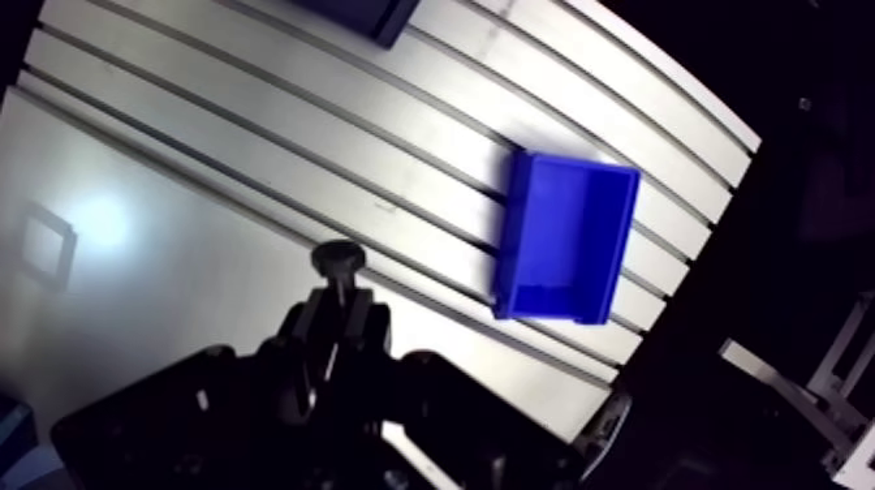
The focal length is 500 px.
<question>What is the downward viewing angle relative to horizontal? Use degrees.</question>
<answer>74</answer>
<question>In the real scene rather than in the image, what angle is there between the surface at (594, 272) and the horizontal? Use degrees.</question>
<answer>84</answer>
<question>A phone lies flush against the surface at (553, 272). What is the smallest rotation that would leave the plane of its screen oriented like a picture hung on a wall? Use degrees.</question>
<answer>89</answer>
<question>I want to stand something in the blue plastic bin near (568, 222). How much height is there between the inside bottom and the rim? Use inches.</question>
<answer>2.8</answer>
